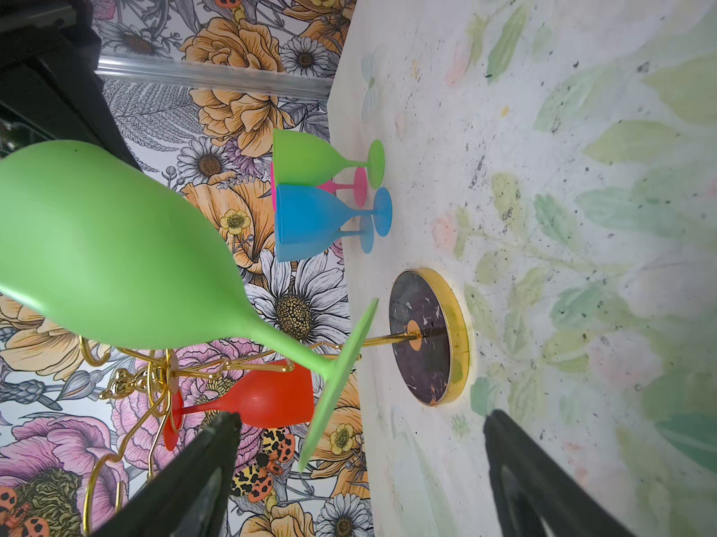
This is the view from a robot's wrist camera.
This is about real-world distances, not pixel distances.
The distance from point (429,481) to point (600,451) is 27.6 cm.
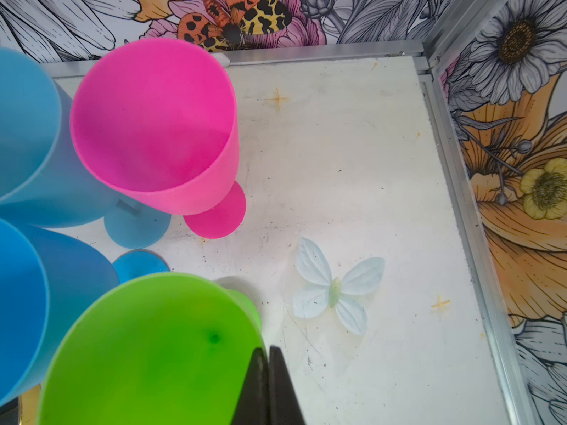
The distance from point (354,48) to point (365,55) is 1.9 cm.
